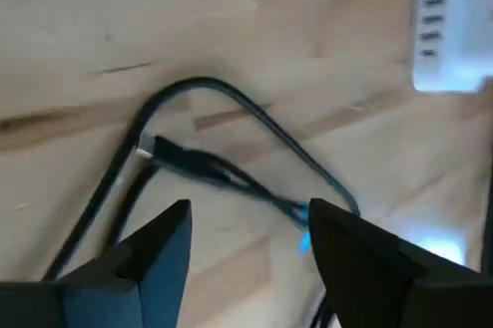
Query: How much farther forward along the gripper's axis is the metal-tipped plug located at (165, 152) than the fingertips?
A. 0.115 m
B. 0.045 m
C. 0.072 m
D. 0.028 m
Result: D
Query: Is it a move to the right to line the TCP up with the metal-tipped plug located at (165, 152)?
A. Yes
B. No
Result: B
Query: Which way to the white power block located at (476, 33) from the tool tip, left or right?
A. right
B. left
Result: A
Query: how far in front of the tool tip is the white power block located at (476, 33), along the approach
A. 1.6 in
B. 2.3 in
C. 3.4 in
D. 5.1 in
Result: D
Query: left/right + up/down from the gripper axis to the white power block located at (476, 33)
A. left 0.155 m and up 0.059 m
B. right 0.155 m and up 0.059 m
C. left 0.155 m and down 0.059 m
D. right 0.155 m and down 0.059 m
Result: B
